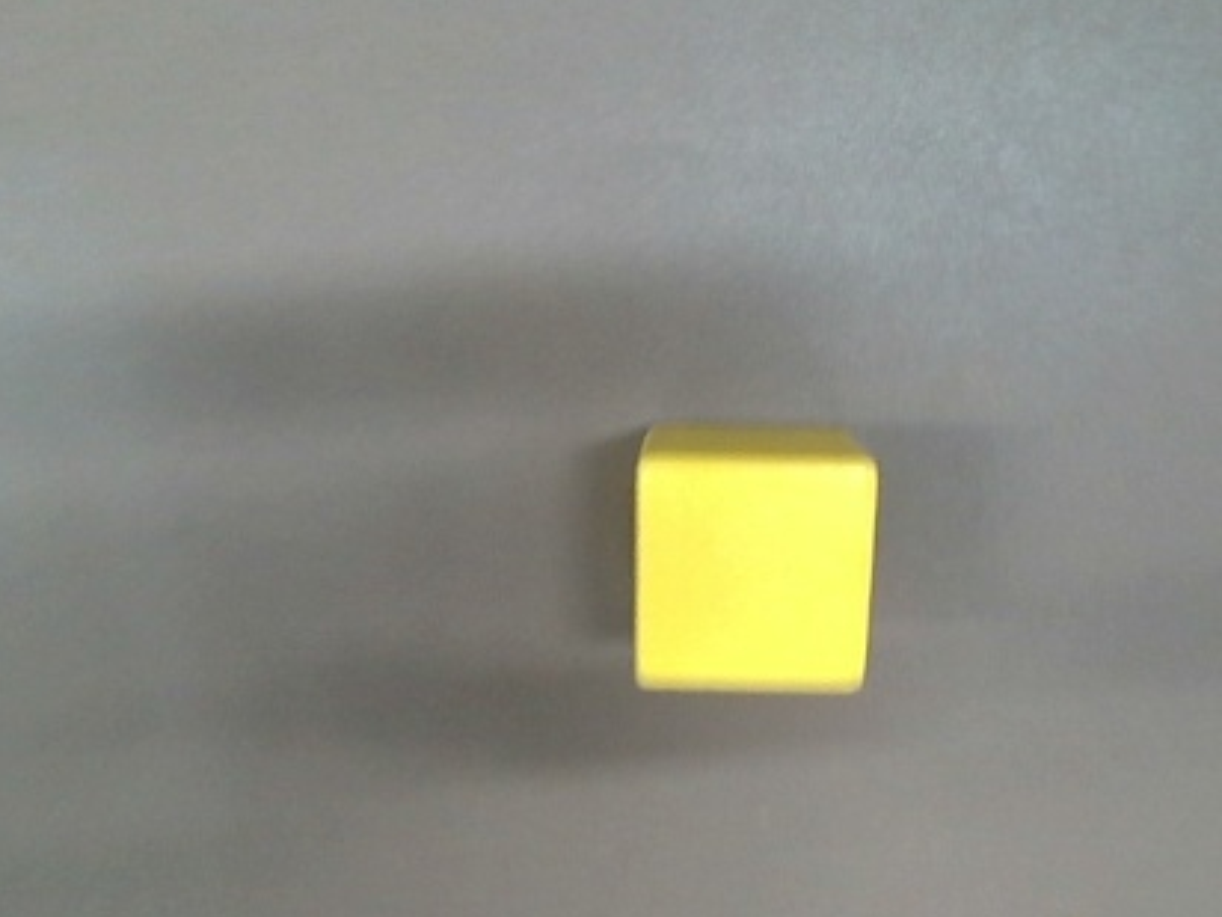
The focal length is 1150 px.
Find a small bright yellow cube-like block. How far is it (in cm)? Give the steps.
Location: (754, 511)
Endpoints: (635, 556), (870, 561)
Size in the image = sqrt((870 - 635)^2 + (561 - 556)^2) = 235 px
Actual size: about 4.9 cm
Distance = focal length * actual size / size in the image = 1150 * 4.9 / 235 = 24.0 cm
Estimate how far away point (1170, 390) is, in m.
0.27
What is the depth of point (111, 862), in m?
0.32
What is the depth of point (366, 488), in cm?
28.7
